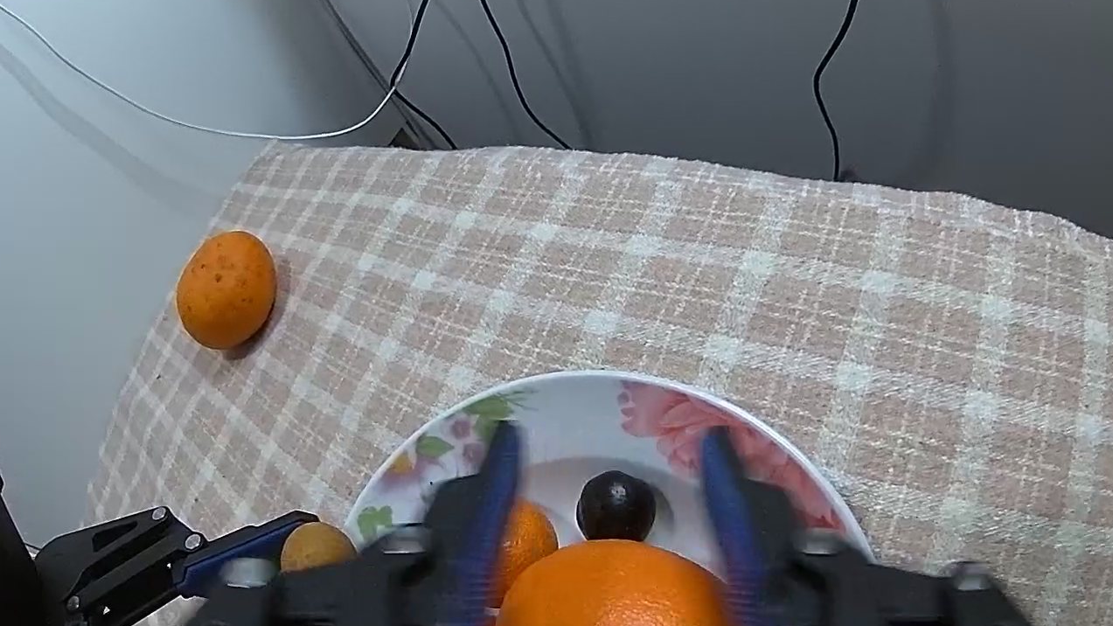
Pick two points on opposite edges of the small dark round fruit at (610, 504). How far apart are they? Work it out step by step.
Actual size ≈ 2.3 cm
Opposite edges: (576, 504), (658, 506)
Size in the image = √((658 − 576)² + (506 − 504)²) = 82 px
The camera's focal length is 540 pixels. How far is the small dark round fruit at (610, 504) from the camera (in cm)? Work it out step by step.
Depth = focal length × actual size ÷ size in the image = 540 × 2.3 ÷ 82 = 15.1 cm
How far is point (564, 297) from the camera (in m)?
0.222
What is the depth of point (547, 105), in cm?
47.2
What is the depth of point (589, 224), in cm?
23.8
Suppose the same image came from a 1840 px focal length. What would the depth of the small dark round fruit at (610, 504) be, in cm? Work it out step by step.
Depth = focal length × actual size ÷ size in the image = 1840 × 2.3 ÷ 82 = 51.6 cm
